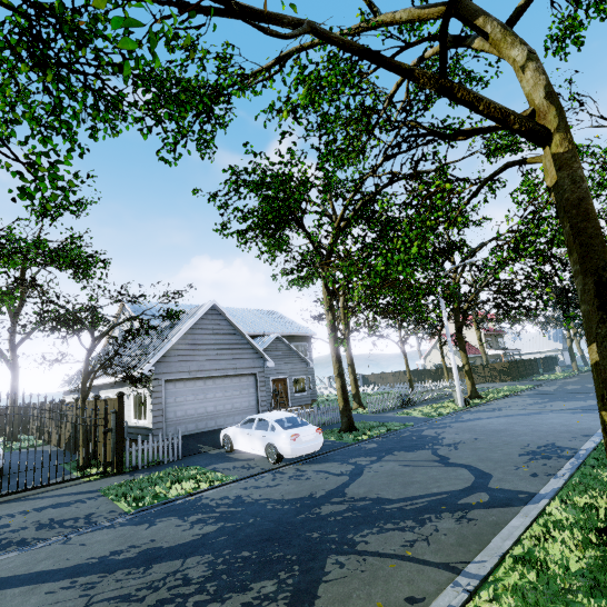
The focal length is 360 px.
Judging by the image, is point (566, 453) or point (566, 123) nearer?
point (566, 123)

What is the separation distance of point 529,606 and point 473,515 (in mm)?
2768

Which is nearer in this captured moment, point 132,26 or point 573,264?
point 132,26

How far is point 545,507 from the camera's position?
6594mm

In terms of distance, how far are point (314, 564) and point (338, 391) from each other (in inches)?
440

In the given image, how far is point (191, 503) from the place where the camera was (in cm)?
856

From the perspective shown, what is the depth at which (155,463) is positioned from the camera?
12588 mm

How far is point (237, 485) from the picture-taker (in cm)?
978

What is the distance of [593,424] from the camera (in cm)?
1364

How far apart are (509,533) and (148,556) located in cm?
592

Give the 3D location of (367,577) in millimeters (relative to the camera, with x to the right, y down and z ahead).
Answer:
(842, 3673, 4830)

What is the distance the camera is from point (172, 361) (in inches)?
620

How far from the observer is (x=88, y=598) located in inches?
190

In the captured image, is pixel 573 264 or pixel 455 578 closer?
pixel 455 578

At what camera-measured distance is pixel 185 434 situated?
51.0ft

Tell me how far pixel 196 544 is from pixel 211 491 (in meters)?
3.26

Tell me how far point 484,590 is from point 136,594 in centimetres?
453

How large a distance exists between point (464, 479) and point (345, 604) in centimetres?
534

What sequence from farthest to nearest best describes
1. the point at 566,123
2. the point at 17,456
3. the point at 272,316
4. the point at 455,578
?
the point at 272,316 → the point at 17,456 → the point at 566,123 → the point at 455,578

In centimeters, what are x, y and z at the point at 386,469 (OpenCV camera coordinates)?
(225, 457, 990)

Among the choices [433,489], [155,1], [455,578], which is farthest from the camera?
[433,489]

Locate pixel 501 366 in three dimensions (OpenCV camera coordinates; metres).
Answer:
(22.85, 7.29, 42.05)

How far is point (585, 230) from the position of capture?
544 cm
